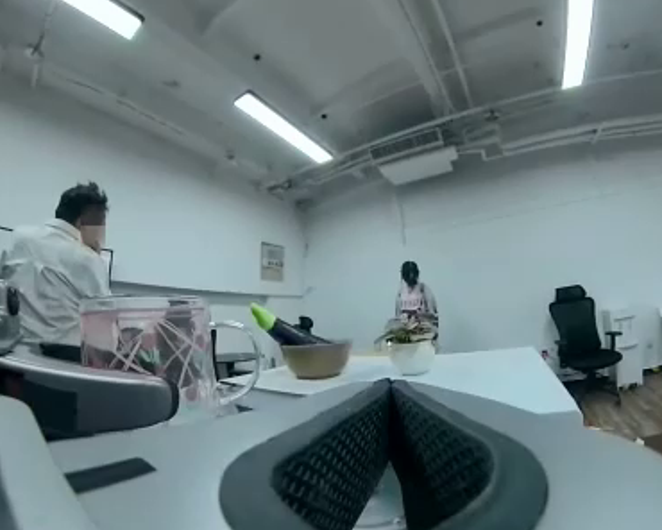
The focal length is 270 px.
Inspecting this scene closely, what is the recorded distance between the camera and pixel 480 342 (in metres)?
2.915

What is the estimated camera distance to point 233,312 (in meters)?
3.668

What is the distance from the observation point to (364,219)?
4.156 meters

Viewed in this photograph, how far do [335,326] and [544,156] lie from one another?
3.867m

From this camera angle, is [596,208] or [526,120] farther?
[526,120]

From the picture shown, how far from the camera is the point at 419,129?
265.4 centimetres

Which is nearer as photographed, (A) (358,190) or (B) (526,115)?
(B) (526,115)

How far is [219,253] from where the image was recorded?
357.8cm

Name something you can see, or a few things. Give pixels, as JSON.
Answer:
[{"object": "cup", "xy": [140, 337]}]

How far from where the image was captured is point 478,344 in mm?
2927

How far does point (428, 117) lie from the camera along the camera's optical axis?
313.4cm

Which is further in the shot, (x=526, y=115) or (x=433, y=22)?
(x=526, y=115)

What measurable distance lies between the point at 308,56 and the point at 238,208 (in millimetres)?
2247

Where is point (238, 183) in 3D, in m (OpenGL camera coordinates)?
(-1.375, 1.165, -3.907)

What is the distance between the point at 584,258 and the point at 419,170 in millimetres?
2359

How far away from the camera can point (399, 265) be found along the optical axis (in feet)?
12.109

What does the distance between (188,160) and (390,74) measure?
2690 millimetres

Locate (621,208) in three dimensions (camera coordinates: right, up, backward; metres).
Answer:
(3.330, 0.639, -1.972)
